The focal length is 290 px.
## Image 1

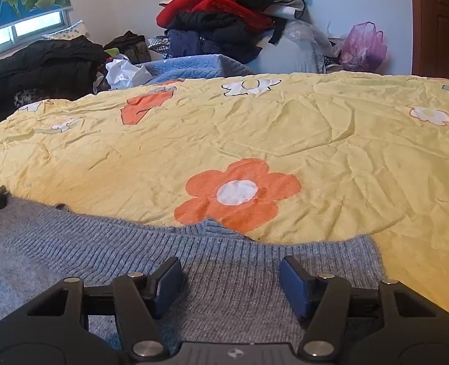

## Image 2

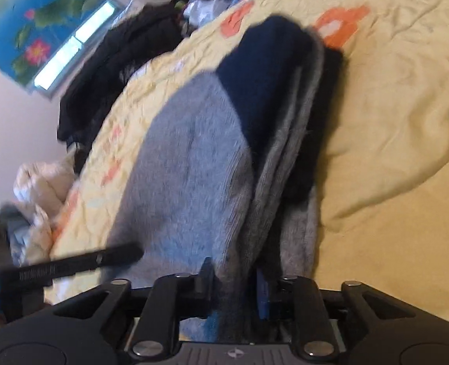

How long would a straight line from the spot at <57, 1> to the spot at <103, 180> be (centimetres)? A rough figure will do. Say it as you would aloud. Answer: two hundred forty-one centimetres
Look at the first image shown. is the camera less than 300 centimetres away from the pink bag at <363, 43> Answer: yes
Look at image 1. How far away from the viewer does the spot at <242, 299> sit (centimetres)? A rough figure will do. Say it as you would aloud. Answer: twelve centimetres
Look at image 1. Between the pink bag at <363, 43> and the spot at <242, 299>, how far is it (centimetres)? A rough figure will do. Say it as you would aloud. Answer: one hundred eighty-seven centimetres
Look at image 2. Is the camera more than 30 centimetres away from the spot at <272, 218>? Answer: no
